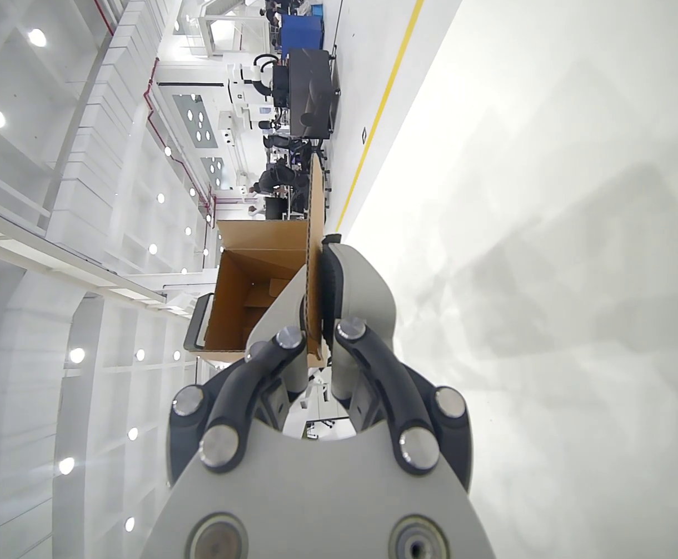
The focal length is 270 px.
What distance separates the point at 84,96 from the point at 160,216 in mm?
2263

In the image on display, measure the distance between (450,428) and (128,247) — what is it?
558.6cm

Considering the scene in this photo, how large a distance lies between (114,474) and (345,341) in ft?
18.217

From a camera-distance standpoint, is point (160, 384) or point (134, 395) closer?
point (134, 395)

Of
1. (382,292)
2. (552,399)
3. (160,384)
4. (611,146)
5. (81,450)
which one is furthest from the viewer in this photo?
(160,384)

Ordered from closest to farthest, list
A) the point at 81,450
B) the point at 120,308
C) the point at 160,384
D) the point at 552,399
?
1. the point at 552,399
2. the point at 81,450
3. the point at 120,308
4. the point at 160,384

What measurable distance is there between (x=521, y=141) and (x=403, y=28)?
184.3cm

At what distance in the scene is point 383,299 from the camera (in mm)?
99

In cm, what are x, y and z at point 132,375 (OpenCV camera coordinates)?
(-336.7, 156.4, 418.9)

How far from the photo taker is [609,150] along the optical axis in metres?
0.129

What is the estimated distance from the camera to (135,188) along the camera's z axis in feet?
14.301

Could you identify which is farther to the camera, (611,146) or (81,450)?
(81,450)

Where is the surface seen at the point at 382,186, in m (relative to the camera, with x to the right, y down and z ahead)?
(0.075, -0.168, 0.465)

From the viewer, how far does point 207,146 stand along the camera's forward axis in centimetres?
572.5

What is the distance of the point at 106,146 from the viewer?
3598 millimetres

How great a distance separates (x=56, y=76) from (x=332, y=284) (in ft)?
17.995

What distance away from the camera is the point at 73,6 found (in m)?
2.796

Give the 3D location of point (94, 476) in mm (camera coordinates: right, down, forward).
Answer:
(-3266, 2663, 3298)

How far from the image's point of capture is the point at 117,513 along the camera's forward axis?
3540 mm

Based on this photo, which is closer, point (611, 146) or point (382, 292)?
point (382, 292)

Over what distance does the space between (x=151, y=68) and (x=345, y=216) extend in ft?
15.631

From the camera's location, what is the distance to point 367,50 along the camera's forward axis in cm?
191.1

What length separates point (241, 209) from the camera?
6.283m
